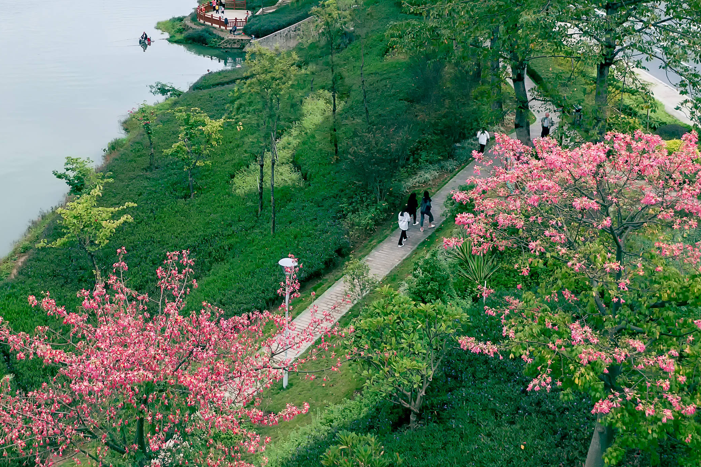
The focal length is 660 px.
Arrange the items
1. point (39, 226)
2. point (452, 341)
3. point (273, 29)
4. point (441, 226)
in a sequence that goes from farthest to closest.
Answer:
1. point (273, 29)
2. point (39, 226)
3. point (441, 226)
4. point (452, 341)

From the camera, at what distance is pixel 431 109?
2860 cm

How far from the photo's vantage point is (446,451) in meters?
11.5

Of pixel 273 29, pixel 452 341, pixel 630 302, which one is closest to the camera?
pixel 630 302

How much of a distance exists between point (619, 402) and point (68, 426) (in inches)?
279

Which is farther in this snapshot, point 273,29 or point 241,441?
point 273,29

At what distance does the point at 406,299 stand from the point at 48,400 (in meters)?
6.62

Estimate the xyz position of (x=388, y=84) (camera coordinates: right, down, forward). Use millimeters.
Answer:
(1931, -7694, 34533)

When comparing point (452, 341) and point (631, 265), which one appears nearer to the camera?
point (631, 265)

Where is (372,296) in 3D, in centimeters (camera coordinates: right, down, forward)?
(57, 169, 1768)

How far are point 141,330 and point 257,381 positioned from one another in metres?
1.95

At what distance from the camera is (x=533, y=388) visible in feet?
38.8

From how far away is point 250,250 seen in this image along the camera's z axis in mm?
22811

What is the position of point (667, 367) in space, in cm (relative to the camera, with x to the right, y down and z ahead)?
(338, 143, 722)

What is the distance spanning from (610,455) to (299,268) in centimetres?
1380

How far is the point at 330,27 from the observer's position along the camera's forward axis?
97.1 feet

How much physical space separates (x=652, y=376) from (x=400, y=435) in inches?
218

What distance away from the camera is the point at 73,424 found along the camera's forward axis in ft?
30.1

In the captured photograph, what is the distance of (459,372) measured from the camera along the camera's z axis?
1356 cm

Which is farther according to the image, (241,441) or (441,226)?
(441,226)

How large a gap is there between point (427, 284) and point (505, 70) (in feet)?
31.7

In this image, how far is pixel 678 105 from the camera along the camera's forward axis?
56.7 ft

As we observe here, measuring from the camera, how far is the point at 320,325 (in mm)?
12630
